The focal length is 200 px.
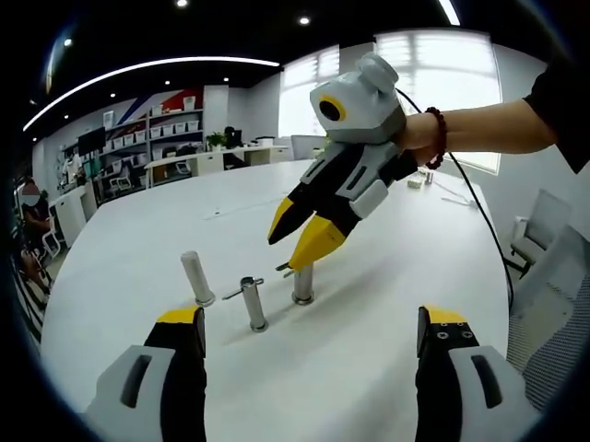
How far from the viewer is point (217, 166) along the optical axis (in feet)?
8.77

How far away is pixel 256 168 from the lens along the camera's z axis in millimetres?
1046

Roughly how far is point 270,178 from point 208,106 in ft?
17.18

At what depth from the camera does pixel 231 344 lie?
0.495ft

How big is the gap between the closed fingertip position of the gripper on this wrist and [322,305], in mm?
98

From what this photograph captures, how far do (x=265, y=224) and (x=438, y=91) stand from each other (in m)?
2.63

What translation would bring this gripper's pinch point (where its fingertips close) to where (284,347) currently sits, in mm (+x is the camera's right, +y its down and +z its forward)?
(-24, 57, 40)

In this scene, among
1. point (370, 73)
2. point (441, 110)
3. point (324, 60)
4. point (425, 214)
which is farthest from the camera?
point (324, 60)

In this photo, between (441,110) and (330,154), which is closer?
(330,154)

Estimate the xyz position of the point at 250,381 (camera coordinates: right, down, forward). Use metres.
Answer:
(-0.047, 0.132, 0.119)

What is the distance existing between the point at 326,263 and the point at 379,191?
0.523 ft

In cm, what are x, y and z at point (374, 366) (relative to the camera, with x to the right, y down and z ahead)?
(6.1, 12.8, 13.3)

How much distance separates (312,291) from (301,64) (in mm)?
4667

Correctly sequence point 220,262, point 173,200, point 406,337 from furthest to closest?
point 173,200
point 220,262
point 406,337

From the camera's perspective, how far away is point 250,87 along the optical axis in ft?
15.95

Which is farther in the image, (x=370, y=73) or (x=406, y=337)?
(x=406, y=337)

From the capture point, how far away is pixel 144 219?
396 millimetres

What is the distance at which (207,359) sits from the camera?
130 millimetres

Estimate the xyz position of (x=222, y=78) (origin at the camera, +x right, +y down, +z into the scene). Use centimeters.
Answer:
(-241.9, -419.7, 407.8)

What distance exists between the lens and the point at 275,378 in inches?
4.88

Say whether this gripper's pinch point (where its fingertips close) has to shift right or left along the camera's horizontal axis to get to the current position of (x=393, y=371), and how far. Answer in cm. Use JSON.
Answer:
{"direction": "right", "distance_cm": 7.4}

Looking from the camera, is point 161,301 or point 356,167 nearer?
point 356,167

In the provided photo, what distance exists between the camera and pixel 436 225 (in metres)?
0.42

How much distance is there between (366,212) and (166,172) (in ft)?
16.24

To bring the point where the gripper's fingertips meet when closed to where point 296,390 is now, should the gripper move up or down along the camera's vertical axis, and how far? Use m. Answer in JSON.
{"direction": "down", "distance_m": 0.077}

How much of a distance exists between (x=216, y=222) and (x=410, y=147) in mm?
385

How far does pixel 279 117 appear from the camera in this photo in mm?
4197
